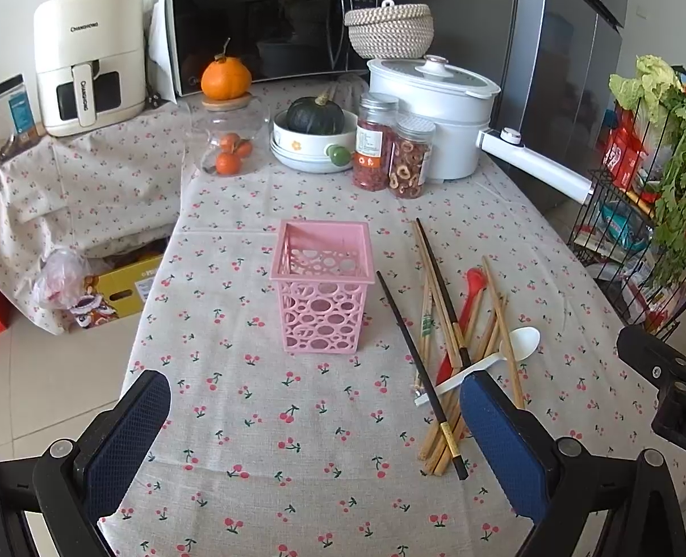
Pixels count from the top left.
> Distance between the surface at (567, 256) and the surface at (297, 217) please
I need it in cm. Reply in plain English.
Approximately 41.9 centimetres.
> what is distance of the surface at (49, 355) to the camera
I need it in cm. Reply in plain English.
58.7 centimetres.
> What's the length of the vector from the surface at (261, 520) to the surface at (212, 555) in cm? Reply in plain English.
Estimated: 4.8 centimetres.
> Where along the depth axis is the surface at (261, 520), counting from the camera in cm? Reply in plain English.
About 20.7 centimetres.
